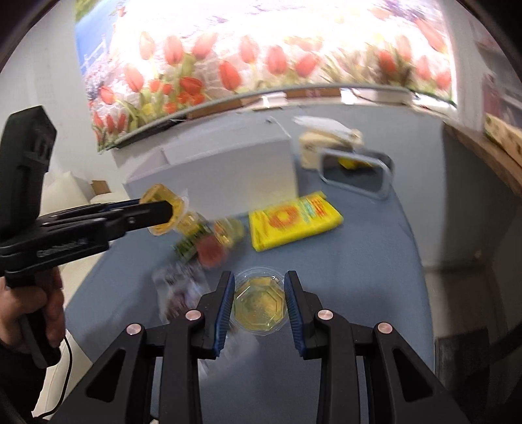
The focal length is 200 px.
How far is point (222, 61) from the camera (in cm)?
42.9
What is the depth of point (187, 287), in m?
0.234
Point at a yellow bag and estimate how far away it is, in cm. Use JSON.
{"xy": [309, 215], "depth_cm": 27.7}
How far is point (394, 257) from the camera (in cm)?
20.9
